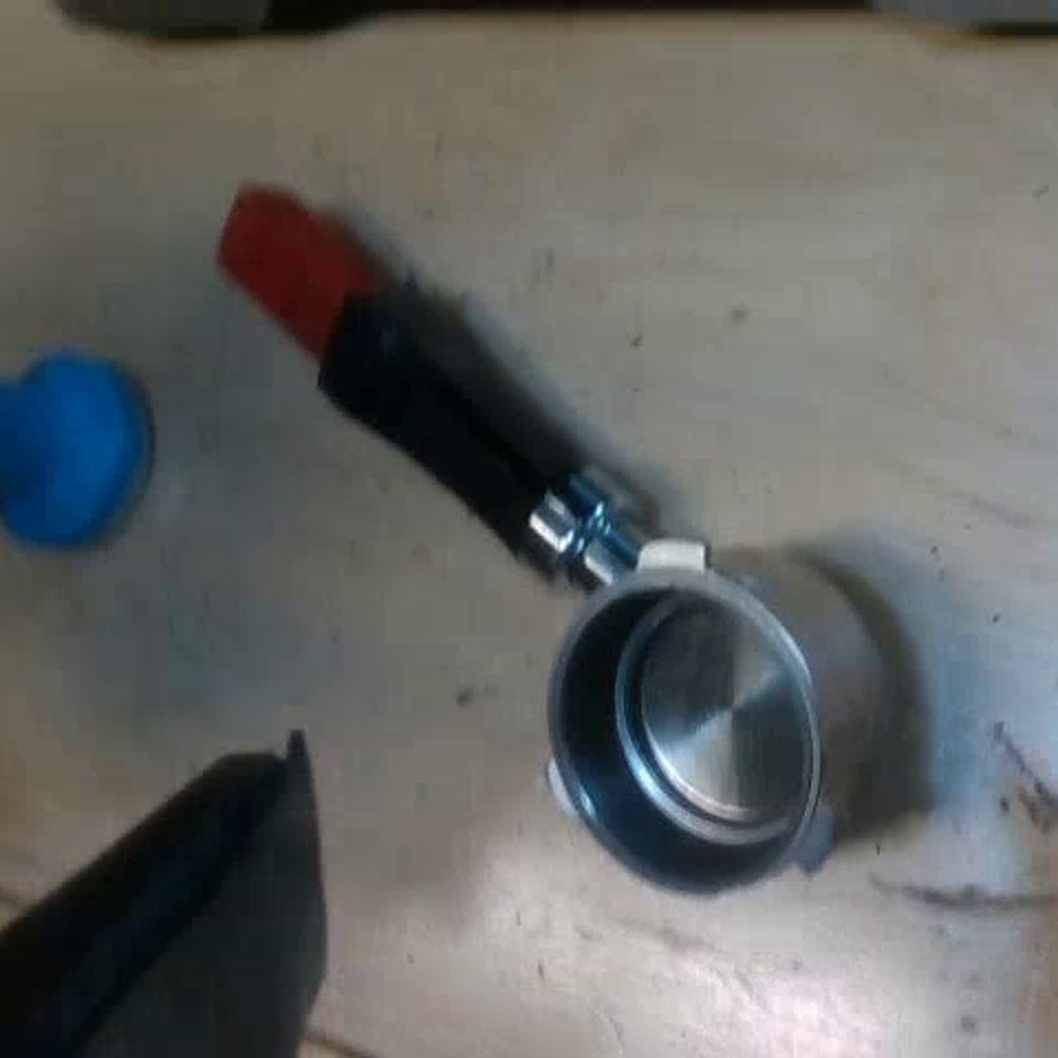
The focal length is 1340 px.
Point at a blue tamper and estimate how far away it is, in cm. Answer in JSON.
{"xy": [54, 452], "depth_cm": 34.9}
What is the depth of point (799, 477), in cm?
28.2
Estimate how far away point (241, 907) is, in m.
0.090
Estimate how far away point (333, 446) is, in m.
0.337
